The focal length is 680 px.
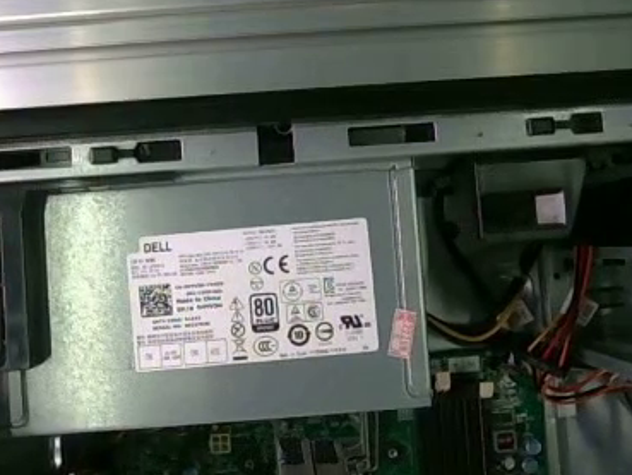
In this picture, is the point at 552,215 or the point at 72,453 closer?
the point at 552,215

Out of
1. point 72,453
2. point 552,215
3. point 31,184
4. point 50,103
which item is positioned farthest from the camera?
point 50,103

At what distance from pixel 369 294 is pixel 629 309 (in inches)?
8.62

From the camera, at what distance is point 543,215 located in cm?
22.8

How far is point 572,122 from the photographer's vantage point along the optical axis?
0.709ft

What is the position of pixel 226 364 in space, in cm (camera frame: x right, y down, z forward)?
(-2.8, 4.0, 21.4)

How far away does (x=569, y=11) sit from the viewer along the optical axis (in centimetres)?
39.3

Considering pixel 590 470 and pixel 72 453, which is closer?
pixel 72 453

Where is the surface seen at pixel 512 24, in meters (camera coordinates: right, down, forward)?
(0.112, -0.121, 0.390)

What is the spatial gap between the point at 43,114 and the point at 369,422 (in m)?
0.23

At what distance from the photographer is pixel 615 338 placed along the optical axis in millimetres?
359

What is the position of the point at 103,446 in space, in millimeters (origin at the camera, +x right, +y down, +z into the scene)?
(-109, 107, 342)

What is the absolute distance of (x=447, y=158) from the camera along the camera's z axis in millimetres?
221

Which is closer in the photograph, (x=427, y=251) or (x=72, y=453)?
(x=72, y=453)

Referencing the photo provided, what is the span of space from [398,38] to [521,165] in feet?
0.59

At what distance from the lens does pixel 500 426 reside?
0.36m

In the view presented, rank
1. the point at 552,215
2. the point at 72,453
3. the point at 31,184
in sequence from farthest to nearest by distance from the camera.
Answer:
1. the point at 72,453
2. the point at 552,215
3. the point at 31,184

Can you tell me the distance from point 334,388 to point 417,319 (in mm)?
34

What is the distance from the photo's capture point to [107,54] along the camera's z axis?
367 millimetres

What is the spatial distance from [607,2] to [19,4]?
33.5 centimetres

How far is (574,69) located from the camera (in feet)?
1.29

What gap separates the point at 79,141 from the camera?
200 millimetres

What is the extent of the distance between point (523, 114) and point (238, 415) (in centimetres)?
13.0
